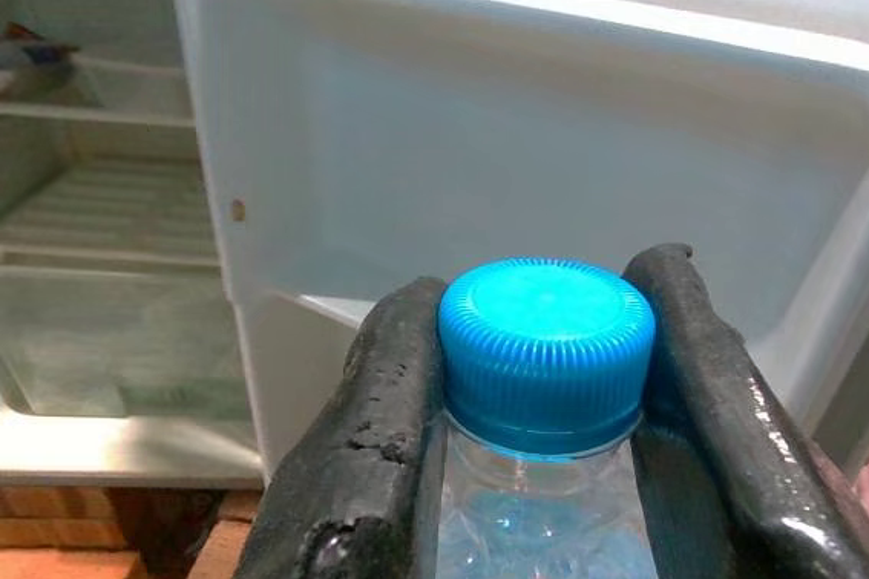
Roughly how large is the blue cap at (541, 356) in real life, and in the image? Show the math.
Actual span ~ 2.7 cm
Edge pixels: (442, 350), (649, 363)
Apparent span = sqrt((649 - 442)**2 + (363 - 350)**2) = 207 px
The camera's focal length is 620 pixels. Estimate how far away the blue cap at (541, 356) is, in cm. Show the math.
Depth = focal length * actual span / apparent span = 620 * 2.7 / 207 = 8.1 cm
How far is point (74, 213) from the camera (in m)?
0.739
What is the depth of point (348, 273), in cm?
43.3
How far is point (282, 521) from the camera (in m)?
0.058
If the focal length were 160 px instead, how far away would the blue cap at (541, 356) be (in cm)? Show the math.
Depth = focal length * actual span / apparent span = 160 * 2.7 / 207 = 2.1 cm
